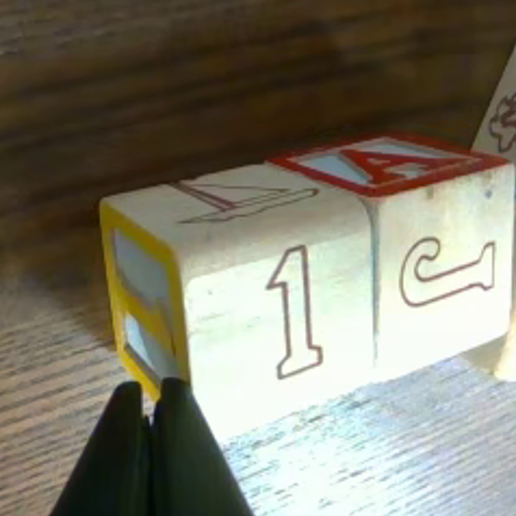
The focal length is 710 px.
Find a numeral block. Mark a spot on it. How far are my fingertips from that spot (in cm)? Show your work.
Where the fingertips would meet: pixel (152, 418), depth: about 9.5 cm
Numeral block: pixel (235, 246), depth: about 9.2 cm
Ahead = object depth - fingertip depth = 9.2 - 9.5 = -0.3 cm
Right of the fingertips: about 1.1 cm
Down from the fingertips: about -2.4 cm
Straight-line distance = sqrt(ahead^2 + right^2 + down^2) = sqrt((-0.3)^2 + 1.1^2 + (-2.4)^2) = 2.7 cm
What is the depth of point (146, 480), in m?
0.070
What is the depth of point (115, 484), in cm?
6.6
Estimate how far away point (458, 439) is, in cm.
16.5
